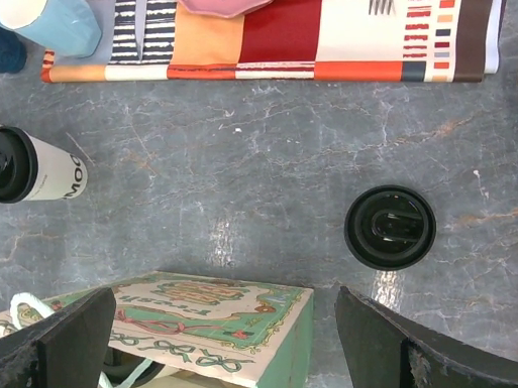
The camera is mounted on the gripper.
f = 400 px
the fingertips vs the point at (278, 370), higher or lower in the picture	higher
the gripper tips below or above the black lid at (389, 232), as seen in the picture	below
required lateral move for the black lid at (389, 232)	right
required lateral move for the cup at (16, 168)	left
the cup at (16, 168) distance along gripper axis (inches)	10.4
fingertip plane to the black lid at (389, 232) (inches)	7.2
